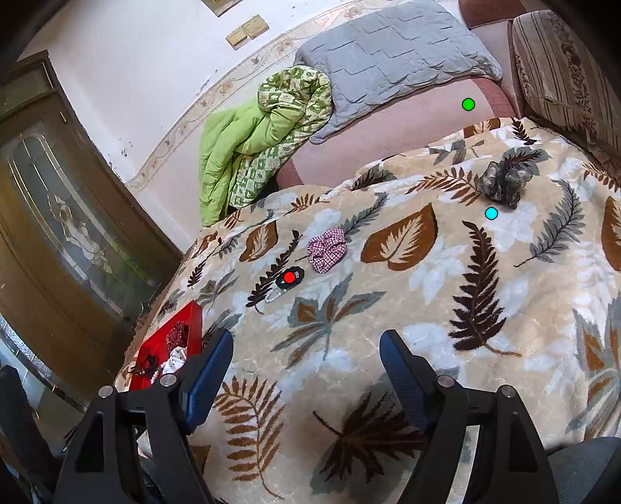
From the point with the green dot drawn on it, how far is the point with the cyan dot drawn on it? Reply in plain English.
Roughly 16.5 in.
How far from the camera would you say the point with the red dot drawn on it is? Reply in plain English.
About 18.0 in.
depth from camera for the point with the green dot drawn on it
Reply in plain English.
16.4 in, roughly.
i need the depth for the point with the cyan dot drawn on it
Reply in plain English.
Close to 11.0 in.
